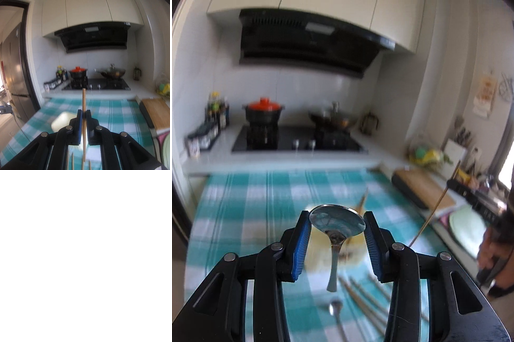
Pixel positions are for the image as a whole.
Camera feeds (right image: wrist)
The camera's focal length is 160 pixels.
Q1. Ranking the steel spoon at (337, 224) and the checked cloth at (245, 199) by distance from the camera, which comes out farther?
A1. the checked cloth

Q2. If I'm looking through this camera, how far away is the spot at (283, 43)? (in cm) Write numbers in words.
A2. sixty-eight centimetres

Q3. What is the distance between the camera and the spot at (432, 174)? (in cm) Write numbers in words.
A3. ninety-five centimetres

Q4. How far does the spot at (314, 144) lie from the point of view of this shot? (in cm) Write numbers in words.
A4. eighty-four centimetres

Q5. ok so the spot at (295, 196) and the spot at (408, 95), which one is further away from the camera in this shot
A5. the spot at (408, 95)

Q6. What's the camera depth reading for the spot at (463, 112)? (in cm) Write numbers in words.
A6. eighty-six centimetres

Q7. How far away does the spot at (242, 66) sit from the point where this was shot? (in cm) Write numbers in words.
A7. seventy-six centimetres

